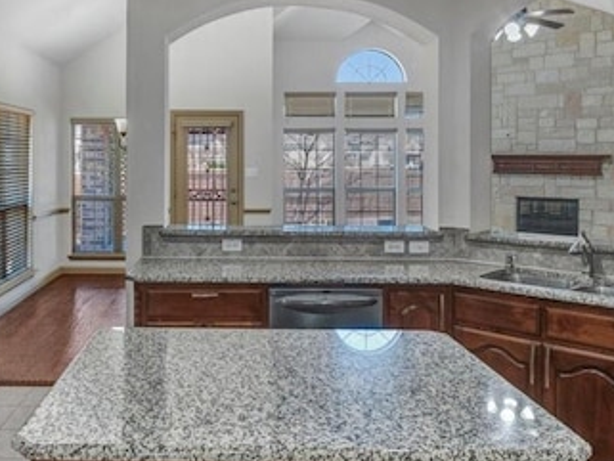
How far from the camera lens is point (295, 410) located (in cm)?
150

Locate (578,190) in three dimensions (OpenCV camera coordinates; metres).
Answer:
(2.77, -0.44, 6.97)

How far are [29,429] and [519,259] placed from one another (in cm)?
301

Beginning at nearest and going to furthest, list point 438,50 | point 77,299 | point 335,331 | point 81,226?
point 335,331 → point 438,50 → point 77,299 → point 81,226

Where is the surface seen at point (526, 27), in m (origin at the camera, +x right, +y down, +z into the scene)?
(2.20, -2.07, 6.61)

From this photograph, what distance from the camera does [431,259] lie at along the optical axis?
3959 millimetres

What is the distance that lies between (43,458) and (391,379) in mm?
893

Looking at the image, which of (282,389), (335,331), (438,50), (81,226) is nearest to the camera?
(282,389)

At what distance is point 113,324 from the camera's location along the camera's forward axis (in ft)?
18.4

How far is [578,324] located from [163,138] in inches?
93.8

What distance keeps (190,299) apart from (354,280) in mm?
851

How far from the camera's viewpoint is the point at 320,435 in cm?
137

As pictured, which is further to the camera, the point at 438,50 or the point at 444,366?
the point at 438,50

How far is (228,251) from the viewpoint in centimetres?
383

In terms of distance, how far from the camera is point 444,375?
179 centimetres

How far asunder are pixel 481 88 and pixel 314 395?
283cm

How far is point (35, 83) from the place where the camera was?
6.64m

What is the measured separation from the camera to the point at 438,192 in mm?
4019

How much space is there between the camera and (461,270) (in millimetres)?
3649

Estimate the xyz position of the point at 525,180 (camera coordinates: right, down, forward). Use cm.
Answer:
(230, -56, 716)

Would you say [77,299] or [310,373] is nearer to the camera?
[310,373]

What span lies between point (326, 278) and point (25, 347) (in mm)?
2923

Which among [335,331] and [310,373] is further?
[335,331]
